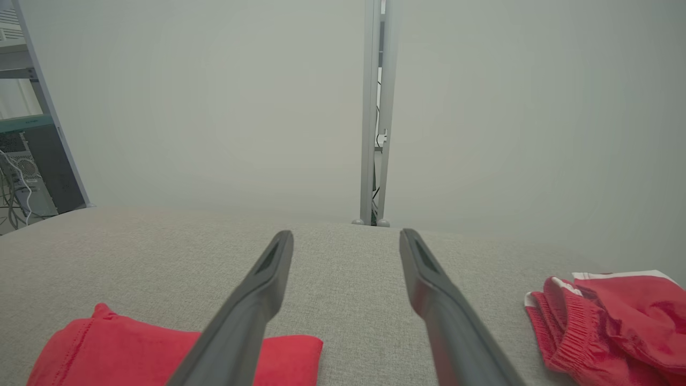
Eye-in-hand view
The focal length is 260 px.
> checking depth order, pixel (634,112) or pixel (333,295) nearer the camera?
Pixel (333,295)
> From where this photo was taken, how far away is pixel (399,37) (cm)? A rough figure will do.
64 centimeters
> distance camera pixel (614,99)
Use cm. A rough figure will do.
58 centimeters
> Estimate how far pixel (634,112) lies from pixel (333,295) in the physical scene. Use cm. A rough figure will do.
80 centimeters
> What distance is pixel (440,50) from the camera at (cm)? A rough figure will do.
63 centimeters
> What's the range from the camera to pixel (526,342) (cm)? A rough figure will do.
25 centimeters
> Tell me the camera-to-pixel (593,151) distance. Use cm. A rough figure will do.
63 centimeters
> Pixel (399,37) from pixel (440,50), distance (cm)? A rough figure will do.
10 centimeters
